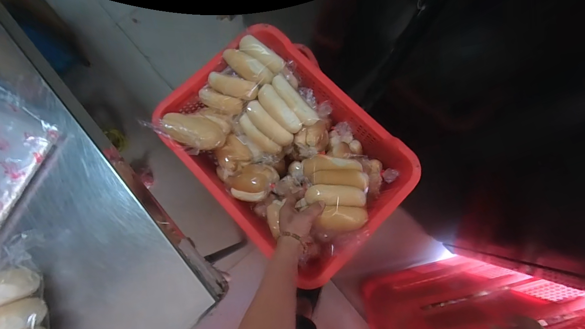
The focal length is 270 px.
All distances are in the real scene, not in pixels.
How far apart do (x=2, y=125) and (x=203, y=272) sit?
0.364 metres

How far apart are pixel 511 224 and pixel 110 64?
166.5 cm

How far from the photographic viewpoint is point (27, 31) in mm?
1102

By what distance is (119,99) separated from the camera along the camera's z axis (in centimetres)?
121.1

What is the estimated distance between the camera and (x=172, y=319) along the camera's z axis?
0.369 metres

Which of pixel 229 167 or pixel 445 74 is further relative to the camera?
pixel 445 74

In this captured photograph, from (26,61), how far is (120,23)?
109.2cm

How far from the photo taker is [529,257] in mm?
697

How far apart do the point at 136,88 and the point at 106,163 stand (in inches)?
39.86

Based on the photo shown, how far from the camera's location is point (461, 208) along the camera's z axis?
0.895 m

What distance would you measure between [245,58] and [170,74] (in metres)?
0.811

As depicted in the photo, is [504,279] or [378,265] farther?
[378,265]

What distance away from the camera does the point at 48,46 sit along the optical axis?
1175 mm

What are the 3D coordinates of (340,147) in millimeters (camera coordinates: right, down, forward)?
(110, -40, 629)

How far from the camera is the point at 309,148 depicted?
644 millimetres

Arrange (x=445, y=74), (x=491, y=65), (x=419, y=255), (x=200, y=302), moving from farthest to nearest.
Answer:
(x=419, y=255), (x=445, y=74), (x=491, y=65), (x=200, y=302)

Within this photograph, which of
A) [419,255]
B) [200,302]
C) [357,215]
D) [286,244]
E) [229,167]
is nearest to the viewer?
[200,302]

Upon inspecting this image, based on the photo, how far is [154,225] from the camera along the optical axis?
0.383 metres

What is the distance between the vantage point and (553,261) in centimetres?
64.3

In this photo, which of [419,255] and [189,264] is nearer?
[189,264]

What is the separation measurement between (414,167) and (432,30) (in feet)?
1.825

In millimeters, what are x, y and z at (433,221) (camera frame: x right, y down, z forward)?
(524, 211, 1005)

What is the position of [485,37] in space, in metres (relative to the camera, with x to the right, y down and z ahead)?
(0.521, -0.343, 0.731)
